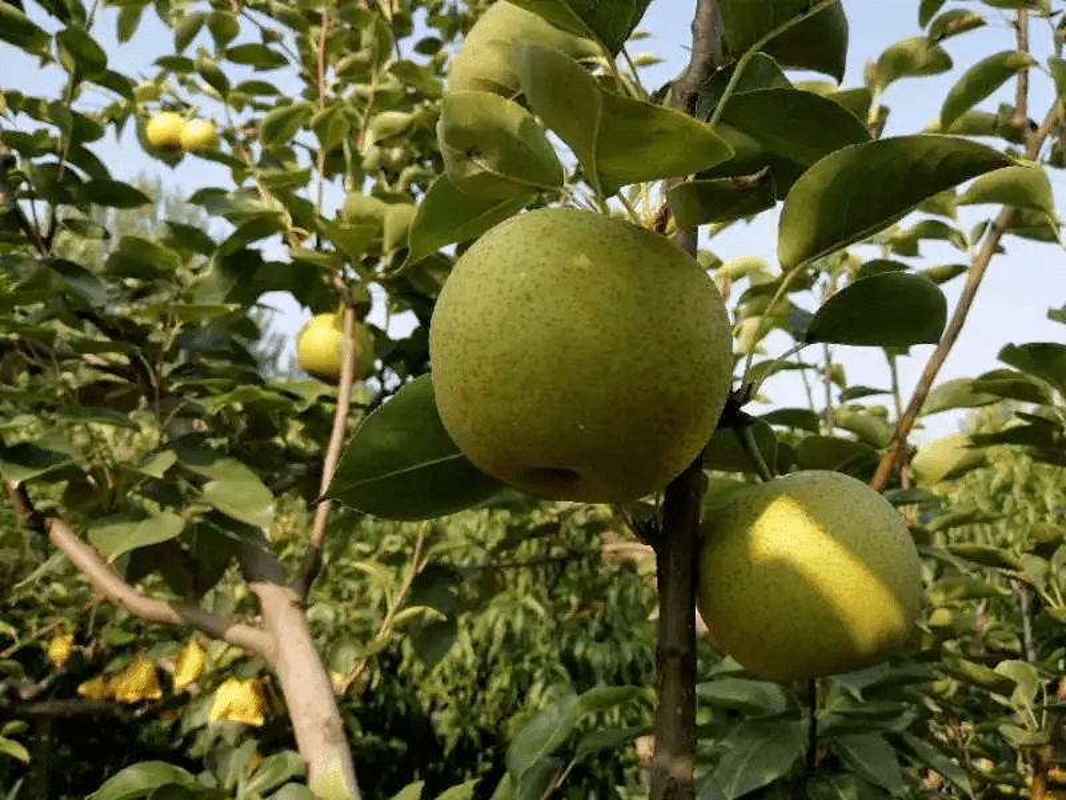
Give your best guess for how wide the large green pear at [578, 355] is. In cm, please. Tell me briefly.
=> Roughly 8.6 cm.
